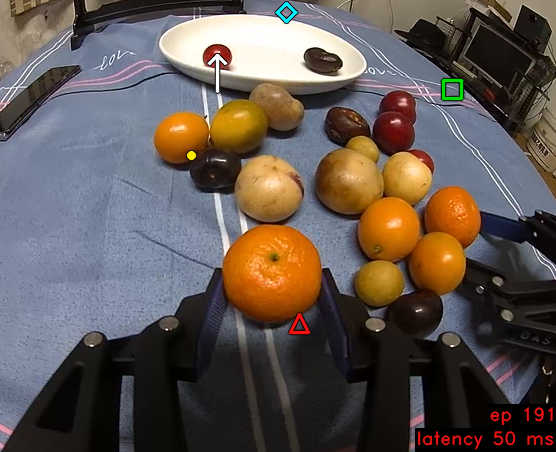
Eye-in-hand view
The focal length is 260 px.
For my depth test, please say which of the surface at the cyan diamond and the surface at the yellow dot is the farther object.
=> The surface at the cyan diamond
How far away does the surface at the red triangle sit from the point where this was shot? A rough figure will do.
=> Around 0.12m
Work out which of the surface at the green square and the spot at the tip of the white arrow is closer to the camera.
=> The spot at the tip of the white arrow
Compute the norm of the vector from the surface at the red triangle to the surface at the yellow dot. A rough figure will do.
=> Around 0.12m
